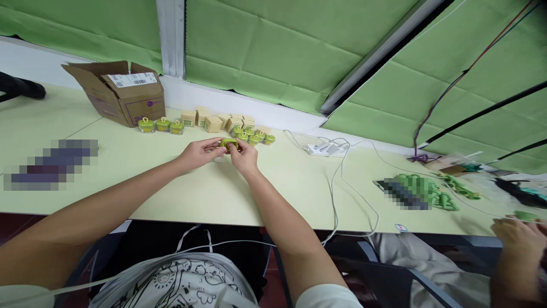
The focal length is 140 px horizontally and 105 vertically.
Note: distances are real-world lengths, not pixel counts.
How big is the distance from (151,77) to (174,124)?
7.54 inches

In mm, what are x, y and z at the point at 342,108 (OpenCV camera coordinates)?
(292, -269, 742)

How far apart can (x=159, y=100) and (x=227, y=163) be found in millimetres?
384

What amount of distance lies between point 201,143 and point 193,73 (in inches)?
19.21

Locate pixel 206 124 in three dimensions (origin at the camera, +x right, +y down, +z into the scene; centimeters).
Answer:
(-26.9, -15.9, 51.8)

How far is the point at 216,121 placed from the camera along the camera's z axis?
19.07 inches

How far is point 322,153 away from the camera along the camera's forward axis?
70.3 cm

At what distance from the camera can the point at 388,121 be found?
880 millimetres

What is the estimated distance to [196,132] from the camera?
18.81 inches

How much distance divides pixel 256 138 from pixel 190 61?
1.608 ft

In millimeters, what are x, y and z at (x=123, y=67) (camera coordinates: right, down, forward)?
(-470, -368, 335)

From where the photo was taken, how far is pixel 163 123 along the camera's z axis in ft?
1.291

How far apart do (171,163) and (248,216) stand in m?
0.248

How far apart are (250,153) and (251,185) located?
0.104 meters

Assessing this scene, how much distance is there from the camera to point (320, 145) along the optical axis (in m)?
0.696

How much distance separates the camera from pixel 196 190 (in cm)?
32.6

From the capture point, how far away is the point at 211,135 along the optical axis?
1.687 ft

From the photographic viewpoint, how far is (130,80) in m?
0.301
